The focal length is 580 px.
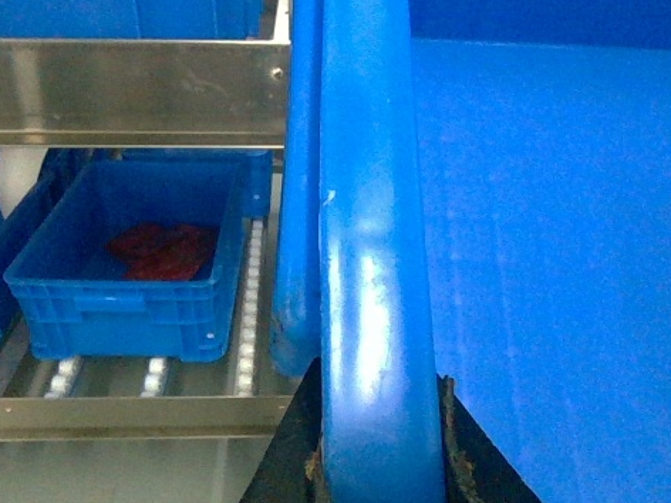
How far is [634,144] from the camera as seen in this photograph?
29.3 cm

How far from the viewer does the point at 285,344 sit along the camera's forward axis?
0.10 metres

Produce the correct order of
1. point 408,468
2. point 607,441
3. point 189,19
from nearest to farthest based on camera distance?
point 408,468 → point 607,441 → point 189,19

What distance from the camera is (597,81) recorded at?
30.6 centimetres

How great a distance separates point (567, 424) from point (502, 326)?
0.05 metres

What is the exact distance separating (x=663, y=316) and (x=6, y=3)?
0.52m

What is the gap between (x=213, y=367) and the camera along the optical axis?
3.041ft

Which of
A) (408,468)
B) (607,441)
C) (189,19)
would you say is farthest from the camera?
(189,19)

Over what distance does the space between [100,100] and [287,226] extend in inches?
18.71

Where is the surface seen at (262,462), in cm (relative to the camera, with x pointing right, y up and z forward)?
(-0.9, -2.7, 7.2)

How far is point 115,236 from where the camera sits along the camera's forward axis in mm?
1056

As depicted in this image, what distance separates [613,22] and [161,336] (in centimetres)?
75.7

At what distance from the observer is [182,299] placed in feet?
2.72

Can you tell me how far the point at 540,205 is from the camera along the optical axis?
0.27m

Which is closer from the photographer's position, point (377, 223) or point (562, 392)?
point (377, 223)

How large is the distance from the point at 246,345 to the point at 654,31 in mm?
768

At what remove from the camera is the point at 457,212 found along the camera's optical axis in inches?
10.55

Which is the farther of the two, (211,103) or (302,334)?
(211,103)

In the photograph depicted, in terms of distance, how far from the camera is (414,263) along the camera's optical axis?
0.285ft

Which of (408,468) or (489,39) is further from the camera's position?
(489,39)

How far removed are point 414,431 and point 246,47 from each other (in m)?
0.47

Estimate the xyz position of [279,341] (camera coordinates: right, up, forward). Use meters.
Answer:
(-0.010, -0.016, 0.099)

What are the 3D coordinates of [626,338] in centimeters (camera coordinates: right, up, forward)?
(12.5, -3.8, 25.1)
